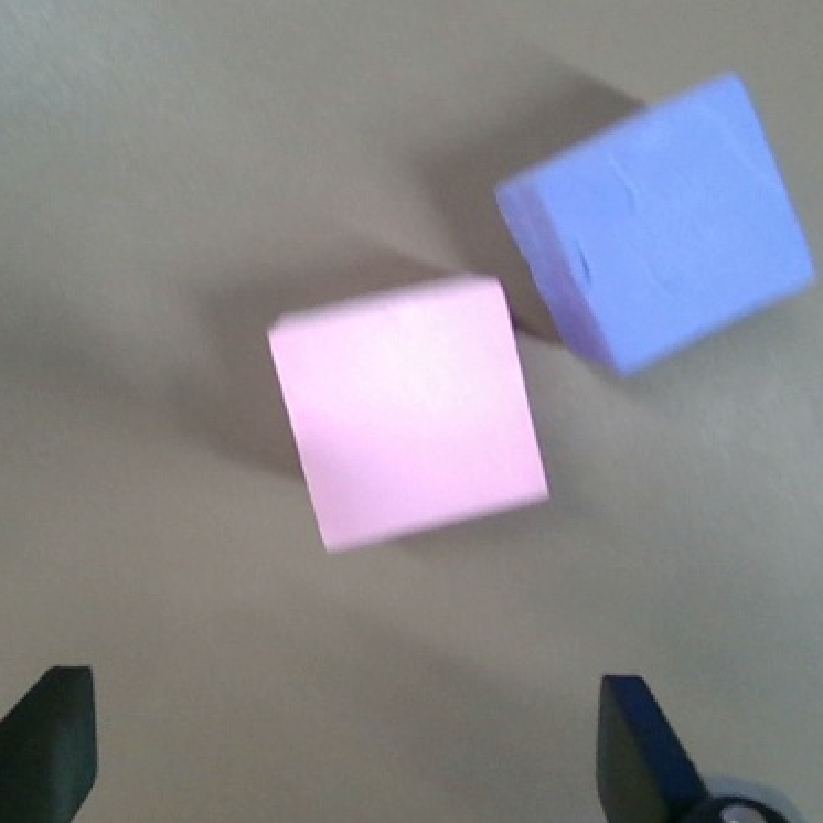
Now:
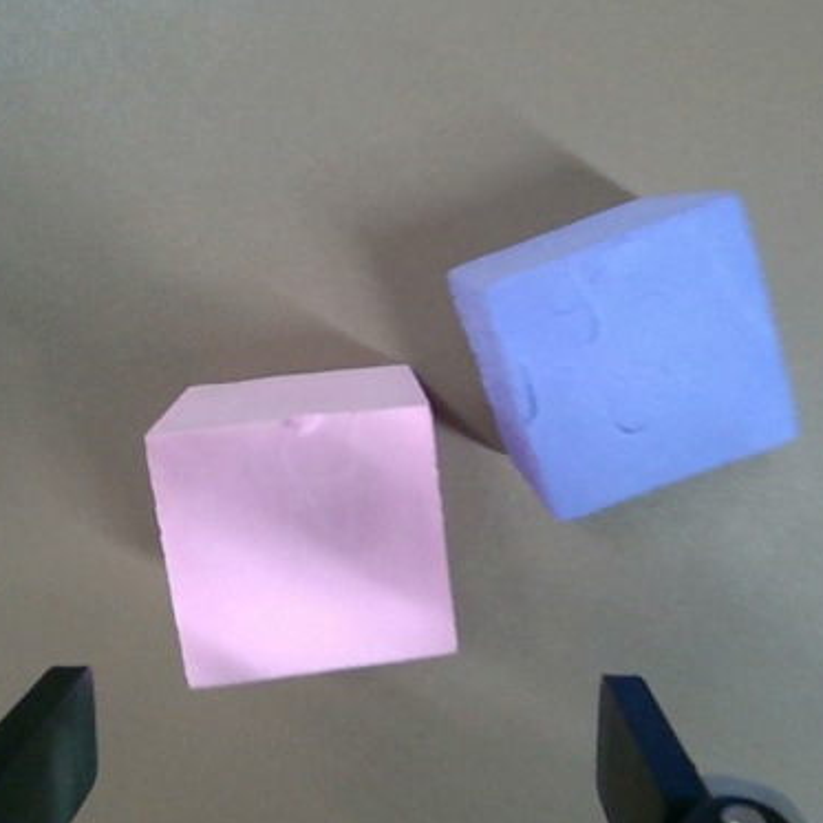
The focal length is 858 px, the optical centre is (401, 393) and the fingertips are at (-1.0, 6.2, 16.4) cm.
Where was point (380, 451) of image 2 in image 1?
[466, 327]
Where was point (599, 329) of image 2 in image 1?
[635, 203]
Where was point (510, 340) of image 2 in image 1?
[561, 220]
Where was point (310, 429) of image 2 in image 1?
[405, 315]
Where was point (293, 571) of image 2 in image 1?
[403, 437]
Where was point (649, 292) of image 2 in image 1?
[673, 164]
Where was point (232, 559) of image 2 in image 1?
[351, 431]
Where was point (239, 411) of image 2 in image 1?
[343, 307]
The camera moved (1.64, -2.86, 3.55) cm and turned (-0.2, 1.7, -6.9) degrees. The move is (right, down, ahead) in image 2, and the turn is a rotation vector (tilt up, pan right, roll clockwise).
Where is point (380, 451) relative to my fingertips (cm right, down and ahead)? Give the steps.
Same point in image 1: (466, 327)
Lens distortion: small
With the camera's turn undone = (466, 327) rotated by (0.2, -1.7, 6.9) degrees = (448, 331)
Disparity in y = 331 - 451 = -120 px
Pixels from centre = 331 - 393 = -62 px
Depth = (focal length × move down - pixels from centre × move ahead) / disparity = (858 × (-2.86) - (-62) × 3.55) / (-120) = (-2453.88 - (-220.1)) / (-120) = -2233.78 / (-120) = 18.6 cm
Right of the camera = (x - centre x) × depth / focal length = (380 - 401) × 18.6 / 858 = -0.5 cm
Down from the camera = (y - centre y) × depth / focal length = (451 - 393) × 18.6 / 858 = 1.3 cm
From the fingertips = (right, down, depth) - fingertips = (-0.5, 1.3, 18.6) - (-1.0, 6.2, 16.4) = (0.5, -4.9, 2.2) cm
Between the fingers? no
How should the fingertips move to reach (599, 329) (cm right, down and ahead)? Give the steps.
Same point in image 1: (635, 203)
Lens distortion: small
With the camera's turn undone = (635, 203) rotated by (0.2, -1.7, 6.9) degrees = (629, 229)
Disparity in y = 229 - 329 = -100 px
Pixels from centre = 229 - 393 = -164 px
Depth = (focal length × move down - pixels from centre × move ahead) / disparity = (858 × (-2.86) - (-164) × 3.55) / (-100) = (-2453.88 - (-582.2)) / (-100) = -1871.68 / (-100) = 18.7 cm
Right of the camera = (x - centre x) × depth / focal length = (599 - 401) × 18.7 / 858 = 4.3 cm
Down from the camera = (y - centre y) × depth / focal length = (329 - 393) × 18.7 / 858 = -1.4 cm
From the fingertips = (right, down, depth) - fingertips = (4.3, -1.4, 18.7) - (-1.0, 6.2, 16.4) = (5.3, -7.6, 2.3) cm
Between the fingers? no
